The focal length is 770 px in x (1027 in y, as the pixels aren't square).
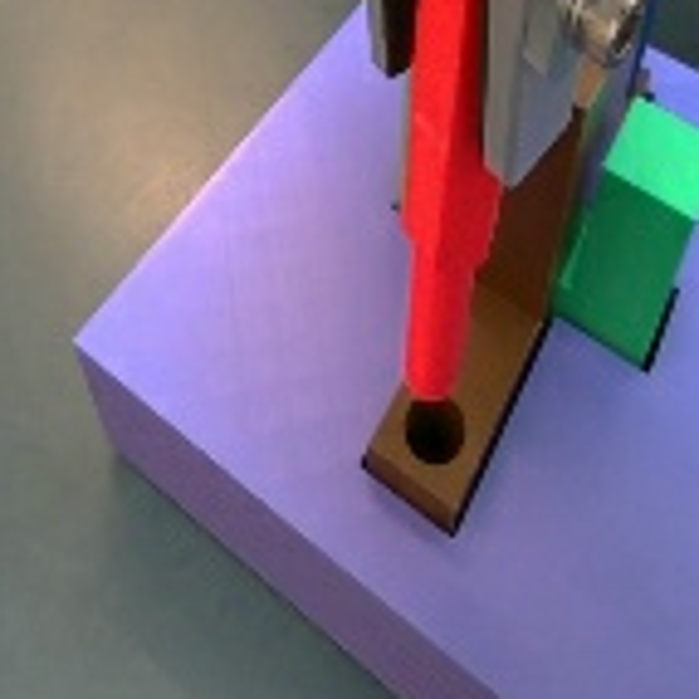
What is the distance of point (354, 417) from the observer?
24.8cm

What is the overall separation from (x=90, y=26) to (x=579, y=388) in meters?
0.307

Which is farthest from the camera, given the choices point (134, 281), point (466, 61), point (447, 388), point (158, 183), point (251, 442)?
point (158, 183)

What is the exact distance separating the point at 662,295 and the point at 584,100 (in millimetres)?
64

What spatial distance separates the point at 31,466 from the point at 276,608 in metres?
0.103

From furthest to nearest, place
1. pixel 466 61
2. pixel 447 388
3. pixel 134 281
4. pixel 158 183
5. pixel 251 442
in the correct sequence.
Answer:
1. pixel 158 183
2. pixel 134 281
3. pixel 251 442
4. pixel 447 388
5. pixel 466 61

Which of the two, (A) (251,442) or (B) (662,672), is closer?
(B) (662,672)

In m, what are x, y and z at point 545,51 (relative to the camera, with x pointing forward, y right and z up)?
(0.118, 0.031, 0.036)

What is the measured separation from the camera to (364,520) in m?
0.232

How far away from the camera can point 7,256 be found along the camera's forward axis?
0.347 metres

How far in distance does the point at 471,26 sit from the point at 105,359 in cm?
16.8

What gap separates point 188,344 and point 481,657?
0.120 meters

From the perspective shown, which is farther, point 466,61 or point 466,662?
point 466,662

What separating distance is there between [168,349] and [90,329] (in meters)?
0.027

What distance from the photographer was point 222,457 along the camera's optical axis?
0.242m

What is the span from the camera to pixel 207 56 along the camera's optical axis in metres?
0.406

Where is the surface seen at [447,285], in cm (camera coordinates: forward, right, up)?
(18.3, 2.4, 1.2)

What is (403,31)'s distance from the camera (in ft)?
0.489

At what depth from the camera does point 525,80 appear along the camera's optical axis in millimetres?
127

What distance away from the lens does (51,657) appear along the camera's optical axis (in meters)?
0.272

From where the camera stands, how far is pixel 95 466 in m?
0.303

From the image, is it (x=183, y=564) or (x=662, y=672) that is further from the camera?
(x=183, y=564)

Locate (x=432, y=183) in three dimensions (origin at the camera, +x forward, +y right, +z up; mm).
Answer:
(162, 18, 27)
